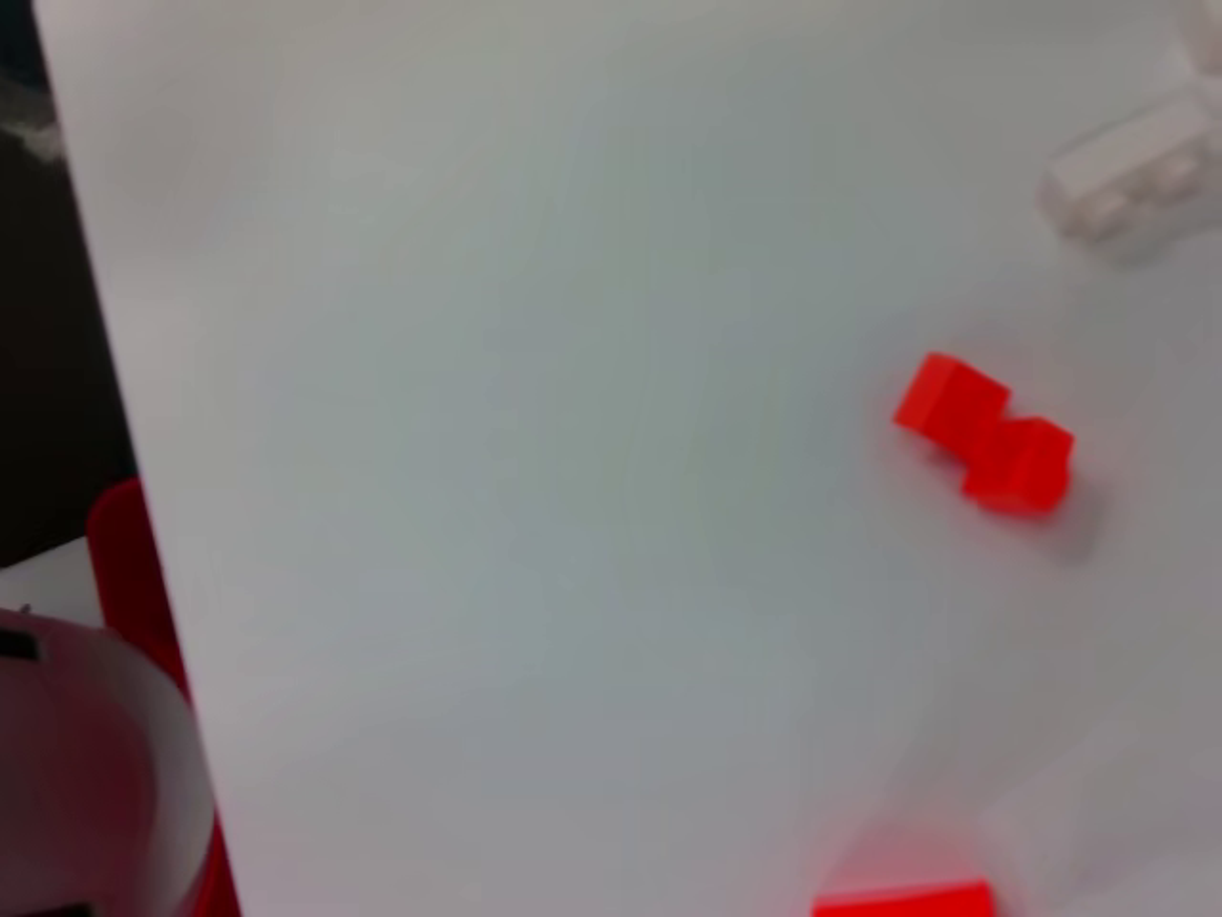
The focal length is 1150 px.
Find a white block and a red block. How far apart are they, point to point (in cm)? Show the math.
White block: at (1148, 161), depth ≈ 23.2 cm
Red block: at (951, 405), depth ≈ 22.7 cm
Gap in the image plane ≈ 6.3 cm
Depth gap = 23.2 − 22.7 = 0.5 cm
Distance = √(gap in the image plane² + depth gap²) = √(6.3² + 0.5²) = 6.3 cm
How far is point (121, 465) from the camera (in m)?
1.041
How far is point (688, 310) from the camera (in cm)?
25.5
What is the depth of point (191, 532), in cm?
26.4
